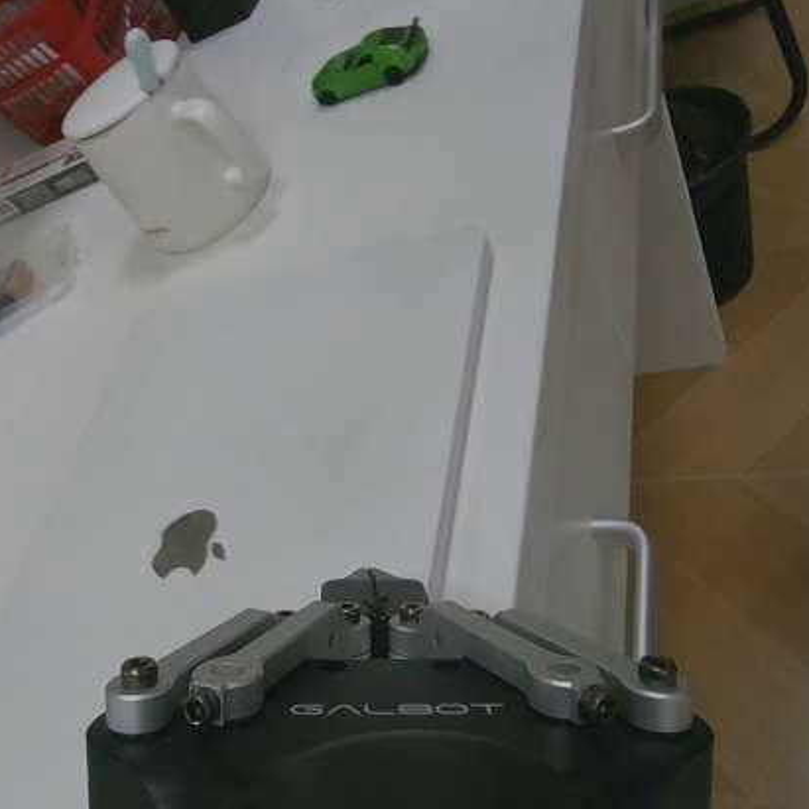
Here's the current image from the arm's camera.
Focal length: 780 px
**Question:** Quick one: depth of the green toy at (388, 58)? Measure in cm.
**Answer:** The depth is 47.0 cm.

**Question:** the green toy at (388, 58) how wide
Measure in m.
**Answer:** I'd say 0.032 m.

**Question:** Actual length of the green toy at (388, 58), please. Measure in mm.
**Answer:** 78 mm, roughly.

